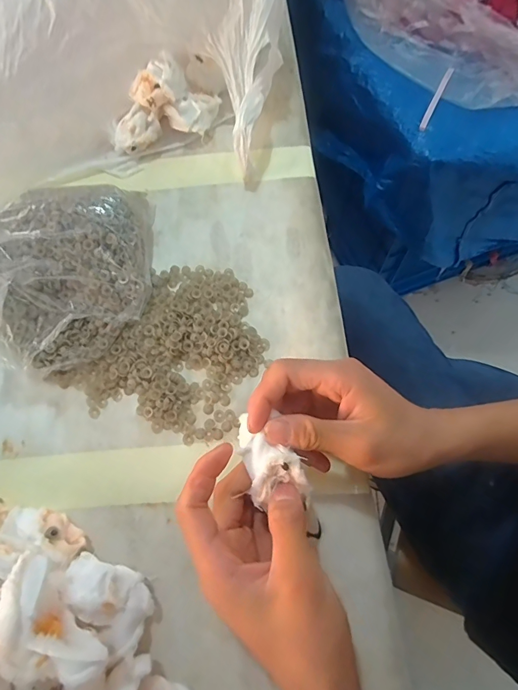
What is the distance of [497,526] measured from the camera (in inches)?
14.42

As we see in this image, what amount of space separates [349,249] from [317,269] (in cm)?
76.5

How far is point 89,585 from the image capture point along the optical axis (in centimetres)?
26.2

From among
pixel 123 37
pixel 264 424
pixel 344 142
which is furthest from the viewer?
pixel 344 142

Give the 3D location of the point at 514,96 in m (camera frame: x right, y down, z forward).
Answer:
(0.411, -0.402, 0.636)

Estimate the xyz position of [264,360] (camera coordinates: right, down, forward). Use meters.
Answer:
(0.005, 0.014, 0.346)

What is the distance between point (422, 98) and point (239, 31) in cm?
40.6

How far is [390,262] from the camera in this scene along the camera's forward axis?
0.933 metres

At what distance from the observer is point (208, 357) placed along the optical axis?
34.1 cm

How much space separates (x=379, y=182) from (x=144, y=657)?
0.742m

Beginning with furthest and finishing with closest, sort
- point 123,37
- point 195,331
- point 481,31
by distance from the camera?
point 481,31
point 123,37
point 195,331

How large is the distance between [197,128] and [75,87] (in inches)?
4.88

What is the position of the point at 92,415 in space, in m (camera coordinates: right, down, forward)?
(-0.142, 0.060, 0.338)

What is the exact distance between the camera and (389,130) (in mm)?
688

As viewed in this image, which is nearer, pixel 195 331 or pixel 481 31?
pixel 195 331

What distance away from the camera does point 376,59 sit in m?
0.693

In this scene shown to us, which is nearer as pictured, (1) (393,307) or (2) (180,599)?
(2) (180,599)

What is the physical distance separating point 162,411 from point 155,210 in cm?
21.3

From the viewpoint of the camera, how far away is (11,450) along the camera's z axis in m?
0.337

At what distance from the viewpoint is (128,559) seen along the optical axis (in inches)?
11.74

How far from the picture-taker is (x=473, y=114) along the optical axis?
2.108 ft

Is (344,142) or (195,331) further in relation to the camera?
(344,142)

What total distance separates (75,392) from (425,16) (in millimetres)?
842
